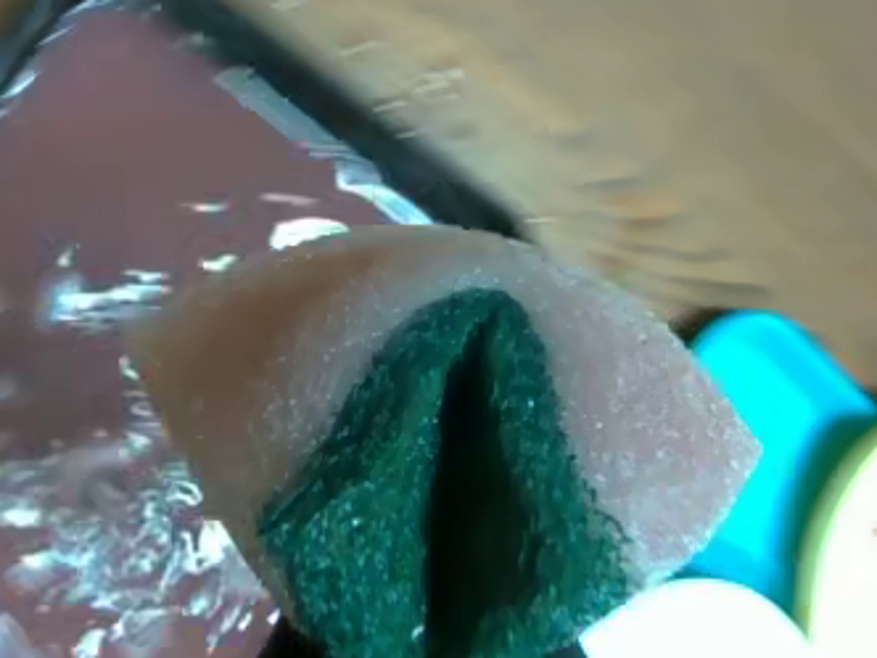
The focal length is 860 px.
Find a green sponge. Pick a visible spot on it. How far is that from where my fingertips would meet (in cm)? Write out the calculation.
Where the fingertips would meet: at (409, 542), depth ≈ 9.5 cm
Green sponge: at (442, 540), depth ≈ 7.0 cm
Forward = object depth - fingertip depth = 7.0 - 9.5 = -2.5 cm
Right of the fingertips ≈ 0.3 cm
Down from the fingertips ≈ -0.9 cm
Distance = √(forward² + right² + down²) = √((-2.5)² + 0.3² + (-0.9)²) = 2.7 cm
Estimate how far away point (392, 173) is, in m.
0.320
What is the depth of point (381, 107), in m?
0.324
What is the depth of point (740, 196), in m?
0.404
